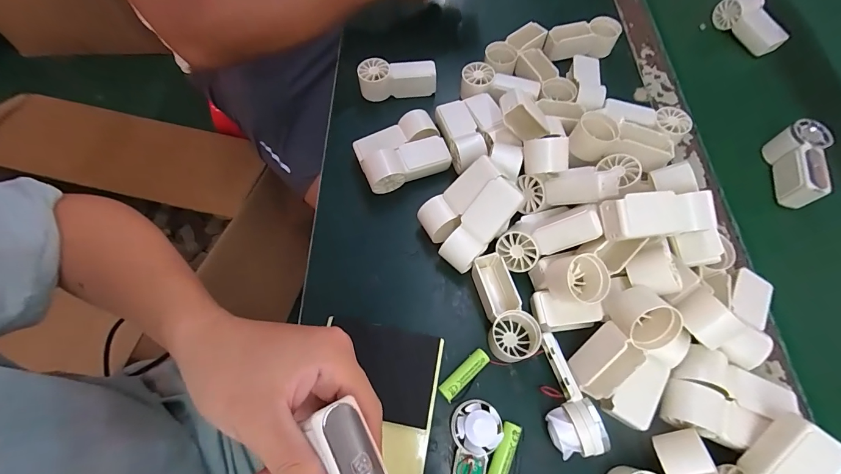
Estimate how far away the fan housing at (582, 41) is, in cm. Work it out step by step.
Opposite edges: (543, 49), (621, 33)
Physical size ~ 10.6 cm
Size in the image = sqrt((621 - 543)**2 + (49 - 33)**2) = 80 px
Focal length ~ 370 px
Depth = focal length * physical size / size in the image = 370 * 10.6 / 80 = 49.0 cm
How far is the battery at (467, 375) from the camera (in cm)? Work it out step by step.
Opposite edges: (485, 352), (443, 395)
Physical size ~ 5.2 cm
Size in the image = sqrt((485 - 443)**2 + (395 - 352)**2) = 60 px
Depth = focal length * physical size / size in the image = 370 * 5.2 / 60 = 32.1 cm
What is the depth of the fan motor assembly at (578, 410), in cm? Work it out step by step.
Opposite edges: (542, 333), (602, 454)
Physical size ~ 11.2 cm
Size in the image = sqrt((602 - 542)**2 + (454 - 333)**2) = 135 px
Depth = focal length * physical size / size in the image = 370 * 11.2 / 135 = 30.7 cm
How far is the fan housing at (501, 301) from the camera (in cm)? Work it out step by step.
Opposite edges: (494, 252), (520, 361)
Physical size ~ 10.2 cm
Size in the image = sqrt((520 - 494)**2 + (361 - 252)**2) = 112 px
Depth = focal length * physical size / size in the image = 370 * 10.2 / 112 = 33.7 cm
